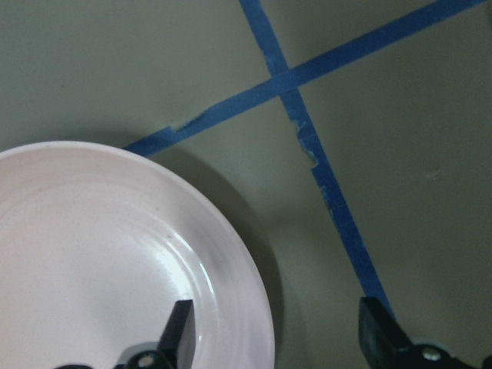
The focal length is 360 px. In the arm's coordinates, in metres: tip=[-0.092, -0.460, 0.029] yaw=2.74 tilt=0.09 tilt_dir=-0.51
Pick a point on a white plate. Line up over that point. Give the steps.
White plate: pixel (110, 238)
Spot straight below the gripper: (276, 287)
Gap right in the image: about -0.091 m
Gap up in the image: about 0.027 m
Image right, in the arm's axes = (cos(yaw), sin(yaw)) = (cos(2.74), sin(2.74)) = (-0.920, 0.391)
Image up, in the arm's axes = (-sin(yaw), cos(yaw)) = (-0.391, -0.920)
Move = gap right * image right + gap up * image up = -0.091 * (-0.920, 0.391) + 0.027 * (-0.391, -0.920) = (0.073, -0.060) m
Goal = tip + move = (-0.092, -0.460) + (0.073, -0.060) = (-0.019, -0.520) m
Length of the move = sqrt(0.073^2 + (-0.060)^2) = 0.094 m
Lined up before the move (within 0.02 m)? 0.094 >= 0.02, so no
